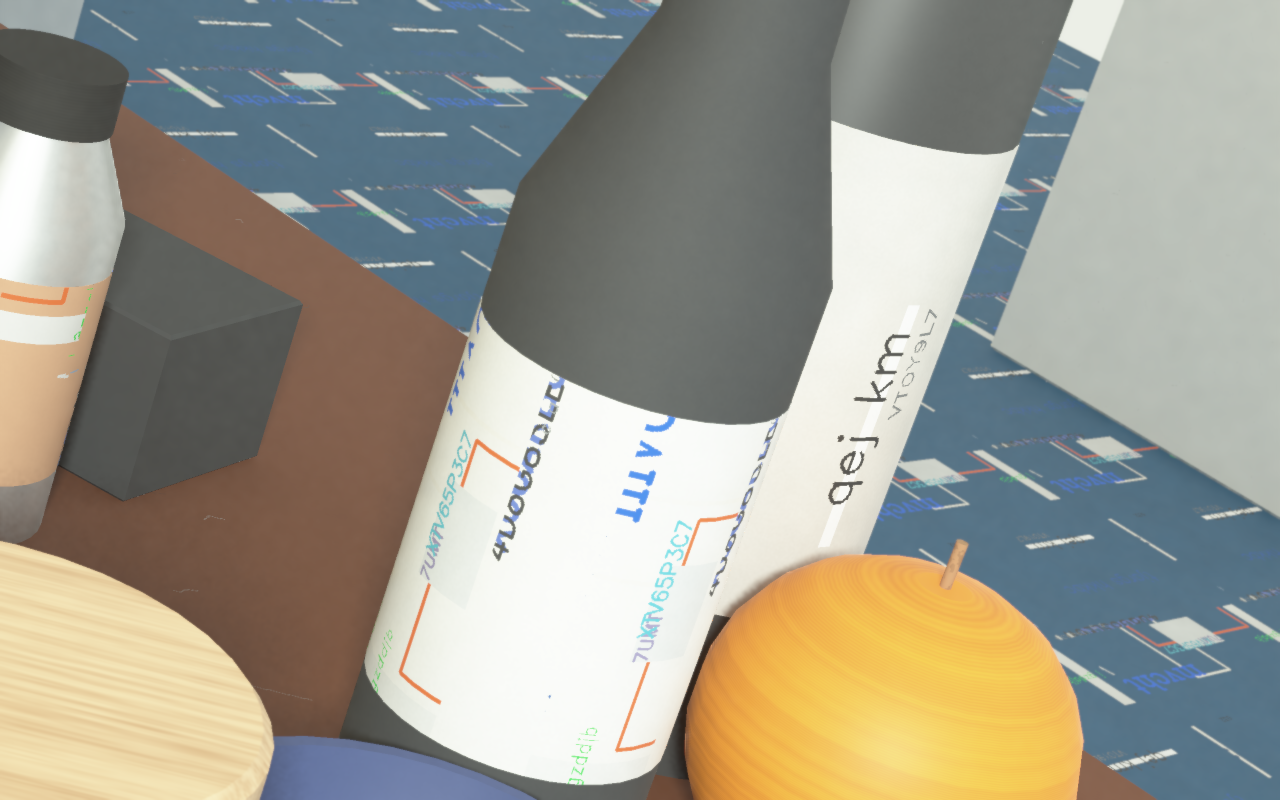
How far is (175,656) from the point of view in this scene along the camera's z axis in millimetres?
456

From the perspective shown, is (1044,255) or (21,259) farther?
(1044,255)

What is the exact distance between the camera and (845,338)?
67.5cm

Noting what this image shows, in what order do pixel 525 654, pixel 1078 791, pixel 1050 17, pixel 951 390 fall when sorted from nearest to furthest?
pixel 525 654 < pixel 1050 17 < pixel 1078 791 < pixel 951 390

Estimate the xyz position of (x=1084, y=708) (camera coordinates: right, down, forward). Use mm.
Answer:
(400, 277, 2954)

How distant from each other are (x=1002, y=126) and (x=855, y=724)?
0.425 ft

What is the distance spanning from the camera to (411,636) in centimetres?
60.4

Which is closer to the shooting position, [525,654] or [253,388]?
[525,654]

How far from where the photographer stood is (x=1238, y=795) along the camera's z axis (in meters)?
2.886

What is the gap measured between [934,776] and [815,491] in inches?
3.26

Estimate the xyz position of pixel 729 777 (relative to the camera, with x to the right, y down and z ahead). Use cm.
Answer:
(1.8, 7.4, 64.5)

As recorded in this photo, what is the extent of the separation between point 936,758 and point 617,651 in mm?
74

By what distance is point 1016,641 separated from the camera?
650 millimetres

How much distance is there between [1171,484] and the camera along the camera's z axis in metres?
3.607

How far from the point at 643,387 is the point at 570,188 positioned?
37 mm

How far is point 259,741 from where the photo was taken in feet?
1.447

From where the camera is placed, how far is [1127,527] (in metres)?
3.433

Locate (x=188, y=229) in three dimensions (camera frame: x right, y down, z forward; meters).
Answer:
(-0.128, -0.048, 0.929)

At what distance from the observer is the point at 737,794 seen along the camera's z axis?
64.3 cm

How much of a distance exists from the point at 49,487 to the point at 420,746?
15.1 centimetres

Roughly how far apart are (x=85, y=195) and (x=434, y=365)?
0.719 feet

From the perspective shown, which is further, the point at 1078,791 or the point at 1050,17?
the point at 1078,791

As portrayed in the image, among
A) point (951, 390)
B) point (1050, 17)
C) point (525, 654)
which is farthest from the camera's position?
point (951, 390)
